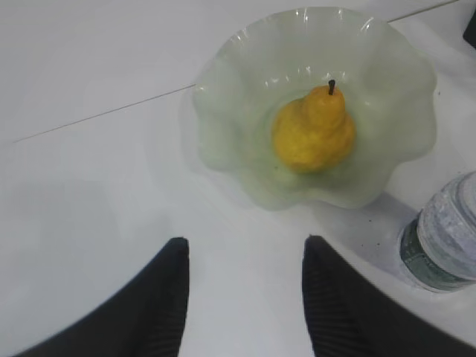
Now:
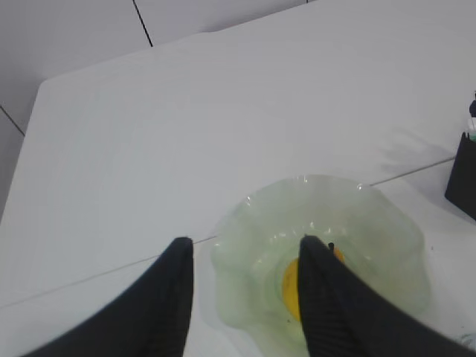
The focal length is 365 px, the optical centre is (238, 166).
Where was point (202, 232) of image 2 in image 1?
[185, 78]
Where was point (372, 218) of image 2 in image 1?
[379, 58]
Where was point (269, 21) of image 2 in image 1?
out of view
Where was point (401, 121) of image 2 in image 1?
out of view
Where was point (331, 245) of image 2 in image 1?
[332, 82]
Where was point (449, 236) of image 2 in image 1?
[460, 81]
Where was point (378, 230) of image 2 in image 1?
[384, 72]
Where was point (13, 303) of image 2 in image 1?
out of view
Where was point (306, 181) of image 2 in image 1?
[306, 18]
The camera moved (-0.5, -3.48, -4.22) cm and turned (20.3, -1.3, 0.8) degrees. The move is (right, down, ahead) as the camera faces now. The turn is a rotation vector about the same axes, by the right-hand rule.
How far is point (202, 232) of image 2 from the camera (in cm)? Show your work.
In image 1: (185, 78)
Lens distortion: small
With the camera's turn undone = (185, 78) rotated by (-20.3, 1.3, -0.8) degrees = (194, 210)
Disparity in y = 210 - 232 = -22 px
Pixels from centre = 210 - 166 = 44 px
Depth = (focal length * move down - pixels from centre * move ahead) / disparity = (365 * (-3.48) - 44 * (-4.22)) / (-22) = (-1270.2 - (-185.68)) / (-22) = -1084.52 / (-22) = 49.3 cm
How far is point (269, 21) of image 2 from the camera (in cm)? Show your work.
In image 1: out of view, so can't triangulate
Depth by eye: about 90.8 cm
